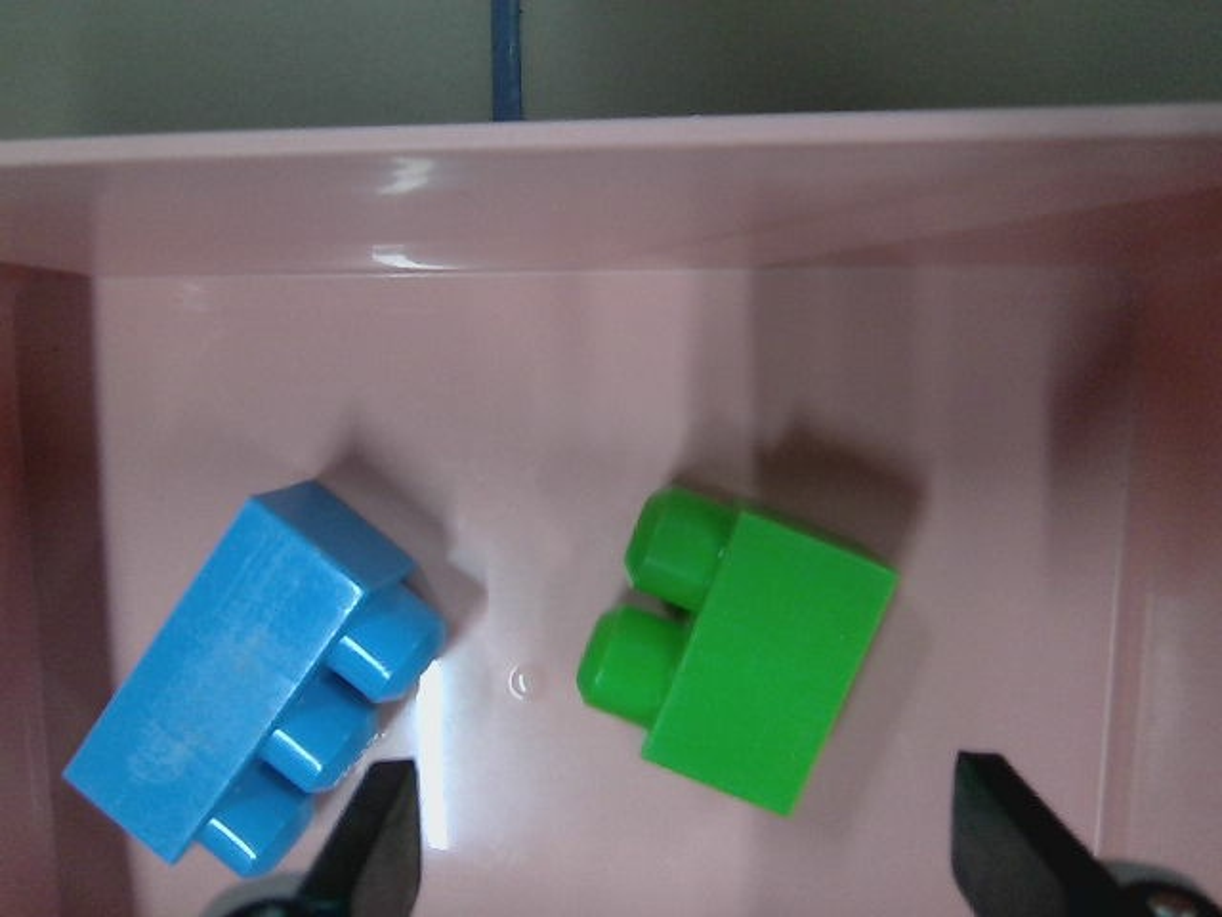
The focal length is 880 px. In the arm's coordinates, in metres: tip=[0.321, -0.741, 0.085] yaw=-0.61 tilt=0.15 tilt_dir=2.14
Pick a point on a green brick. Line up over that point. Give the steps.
Green brick: pixel (755, 650)
Going straight down, the gripper lands at: (694, 708)
Gap right in the picture ≈ 0.014 m
Gap up in the picture ≈ 0.013 m
Picture right, in the arm's axes = (cos(yaw), sin(yaw)) = (cos(-0.61), sin(-0.61)) = (0.820, -0.573)
Picture up, in the arm's axes = (-sin(yaw), cos(yaw)) = (0.573, 0.820)
Move = gap right × picture right + gap up × picture up = 0.014 × (0.820, -0.573) + 0.013 × (0.573, 0.820) = (0.019, 0.003) m
Target = tip + move = (0.321, -0.741) + (0.019, 0.003) = (0.340, -0.738) m
Distance to move = √(0.019² + 0.003²) = 0.019 m
Lined up to begin with (within 0.02 m)? 0.019 < 0.02, so yes
